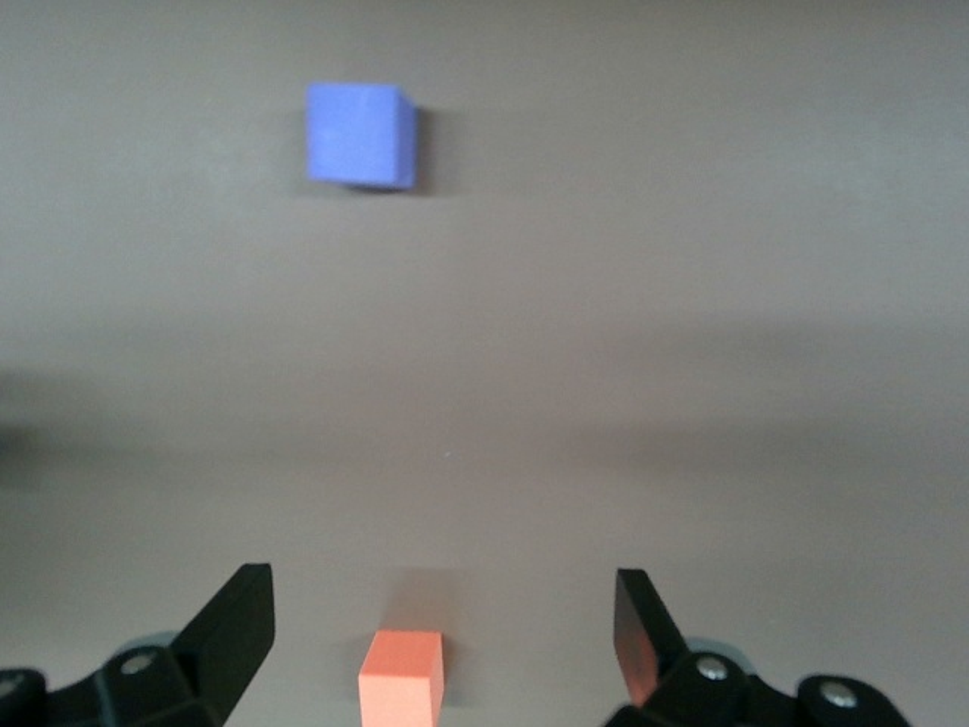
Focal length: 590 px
the orange block at (401, 673) depth (inches) = 19.4
estimated width of the purple block at (359, 135) (inches) = 3.1
depth of the purple block at (359, 135) (inches) = 15.0
